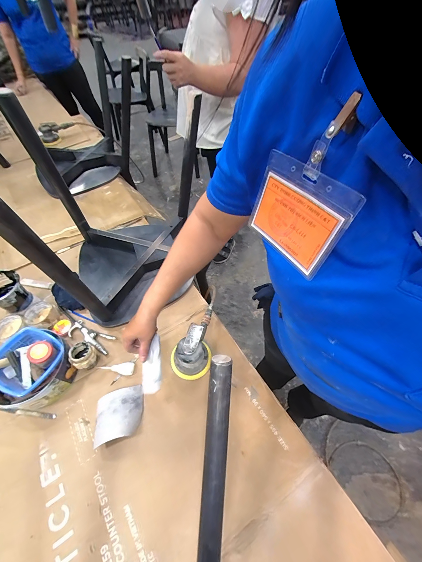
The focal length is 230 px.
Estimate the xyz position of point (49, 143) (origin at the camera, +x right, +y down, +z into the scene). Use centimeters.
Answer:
(-97.7, -83.4, 136.7)

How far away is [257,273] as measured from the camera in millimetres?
1532

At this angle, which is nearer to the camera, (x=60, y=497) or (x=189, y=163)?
(x=60, y=497)

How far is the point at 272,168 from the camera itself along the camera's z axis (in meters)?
0.219

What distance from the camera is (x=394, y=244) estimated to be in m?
0.176

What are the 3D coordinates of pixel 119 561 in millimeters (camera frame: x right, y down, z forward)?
(-180, 557, 446)

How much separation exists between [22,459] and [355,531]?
29.65 inches

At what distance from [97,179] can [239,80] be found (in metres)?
0.769

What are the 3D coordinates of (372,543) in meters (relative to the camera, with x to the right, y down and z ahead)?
(0.325, 0.530, 0.455)

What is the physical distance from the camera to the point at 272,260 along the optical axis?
25.5 cm

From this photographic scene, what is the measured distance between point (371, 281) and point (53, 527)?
74.8cm

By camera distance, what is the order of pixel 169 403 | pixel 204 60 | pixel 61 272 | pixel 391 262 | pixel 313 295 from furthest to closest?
1. pixel 204 60
2. pixel 169 403
3. pixel 61 272
4. pixel 313 295
5. pixel 391 262

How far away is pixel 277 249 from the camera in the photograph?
0.797 ft

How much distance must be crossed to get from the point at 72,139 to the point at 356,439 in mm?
2259

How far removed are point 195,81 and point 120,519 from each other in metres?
1.249

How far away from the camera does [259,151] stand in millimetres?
221

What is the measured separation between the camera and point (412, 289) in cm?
16.7

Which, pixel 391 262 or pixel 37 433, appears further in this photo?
pixel 37 433

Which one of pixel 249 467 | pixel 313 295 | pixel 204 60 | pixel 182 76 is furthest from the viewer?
pixel 204 60

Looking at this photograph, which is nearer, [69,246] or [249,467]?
[249,467]

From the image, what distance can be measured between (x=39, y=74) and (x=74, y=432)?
258.9cm

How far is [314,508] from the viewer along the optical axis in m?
0.487

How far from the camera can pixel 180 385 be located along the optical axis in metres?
0.623
